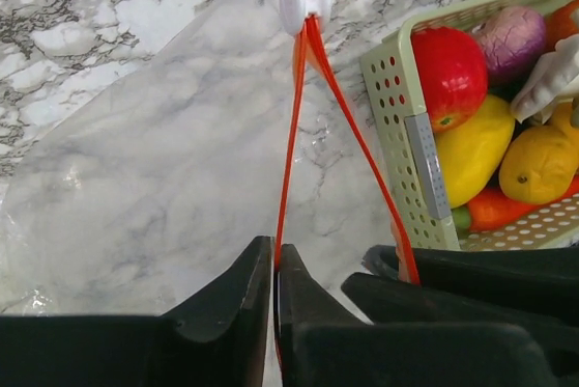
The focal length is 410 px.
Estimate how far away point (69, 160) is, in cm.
29.5
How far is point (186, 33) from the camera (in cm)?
31.1
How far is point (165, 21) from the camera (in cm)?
30.5
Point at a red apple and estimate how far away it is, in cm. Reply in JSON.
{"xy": [451, 64], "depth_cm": 29.5}
